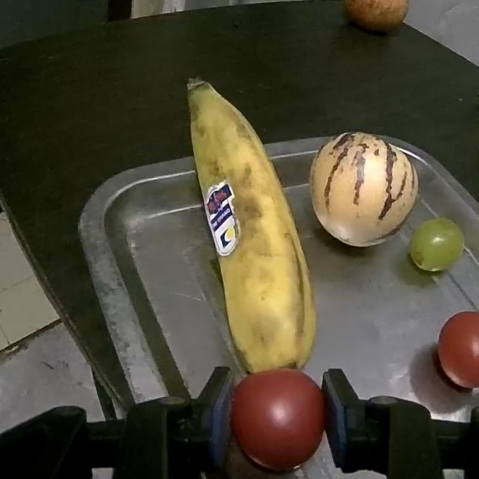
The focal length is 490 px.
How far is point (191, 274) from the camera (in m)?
0.208
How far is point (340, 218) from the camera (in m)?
0.211
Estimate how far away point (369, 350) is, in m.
0.203
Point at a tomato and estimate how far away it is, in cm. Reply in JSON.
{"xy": [277, 419], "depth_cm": 13.5}
